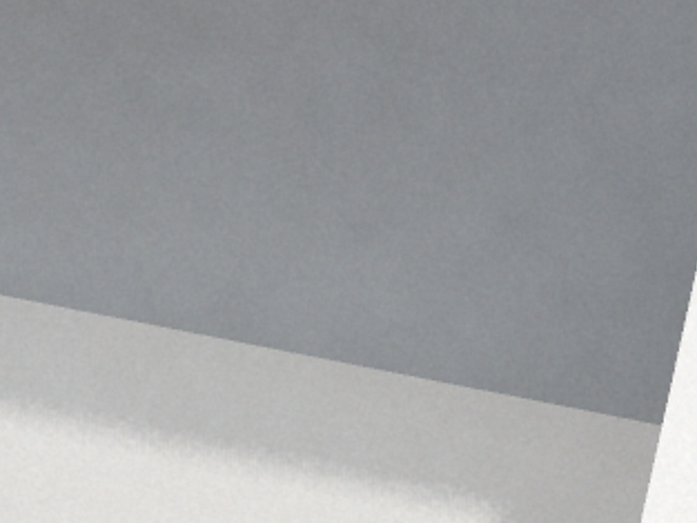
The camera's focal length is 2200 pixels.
Let me know the depth of pixel (664, 196). Measure in centimeters. Return JSON. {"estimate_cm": 37.5}
How far away does pixel (306, 176) sit from the point where this was shot? Measure in centimeters. Return JSON. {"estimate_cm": 40.0}
Which one is closer to the lens, pixel (401, 121) or pixel (324, 332), in this image? Return JSON. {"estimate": "pixel (401, 121)"}
